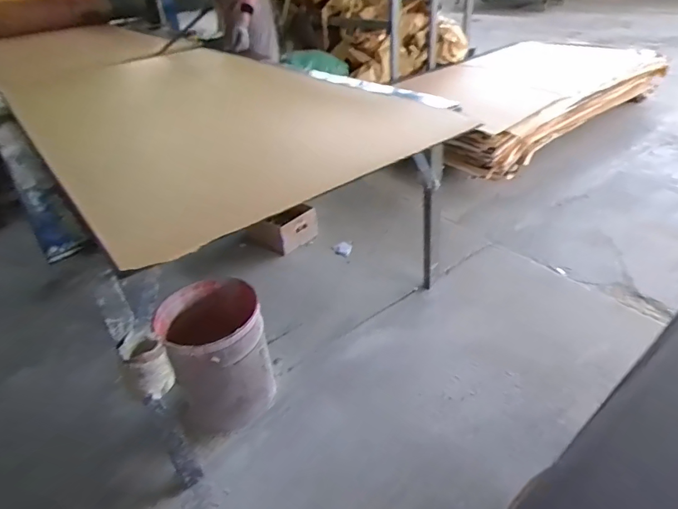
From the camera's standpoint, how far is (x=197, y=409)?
125.8 cm

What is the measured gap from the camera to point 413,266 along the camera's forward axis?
6.853ft

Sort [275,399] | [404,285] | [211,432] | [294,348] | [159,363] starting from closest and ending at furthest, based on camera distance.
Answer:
1. [159,363]
2. [211,432]
3. [275,399]
4. [294,348]
5. [404,285]

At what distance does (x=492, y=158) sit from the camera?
2638 millimetres

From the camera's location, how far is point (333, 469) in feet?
4.197

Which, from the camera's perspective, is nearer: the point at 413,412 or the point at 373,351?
the point at 413,412

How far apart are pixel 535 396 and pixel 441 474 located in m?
0.424

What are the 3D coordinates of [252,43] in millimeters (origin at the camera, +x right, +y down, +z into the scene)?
(-509, -1251, 2592)

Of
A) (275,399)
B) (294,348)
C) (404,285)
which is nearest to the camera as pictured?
(275,399)

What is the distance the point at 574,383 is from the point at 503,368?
8.98 inches

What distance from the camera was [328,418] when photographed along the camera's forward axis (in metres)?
1.407

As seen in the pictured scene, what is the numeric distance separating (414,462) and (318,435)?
299 millimetres

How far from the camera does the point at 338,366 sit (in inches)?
61.65

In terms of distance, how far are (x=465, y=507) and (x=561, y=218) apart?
1489 mm

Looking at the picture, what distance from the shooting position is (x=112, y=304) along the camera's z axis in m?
1.073

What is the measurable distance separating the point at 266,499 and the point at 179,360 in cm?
47.4

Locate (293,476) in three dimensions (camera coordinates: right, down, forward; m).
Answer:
(-0.132, 0.636, 1.256)

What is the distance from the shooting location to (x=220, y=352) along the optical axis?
3.944 feet

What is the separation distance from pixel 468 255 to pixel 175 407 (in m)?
1.507

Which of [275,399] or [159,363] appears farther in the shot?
[275,399]

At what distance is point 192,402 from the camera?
122.9 centimetres

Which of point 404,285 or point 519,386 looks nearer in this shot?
point 519,386

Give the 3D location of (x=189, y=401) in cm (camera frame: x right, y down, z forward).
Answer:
(-41.6, 41.0, 122.0)
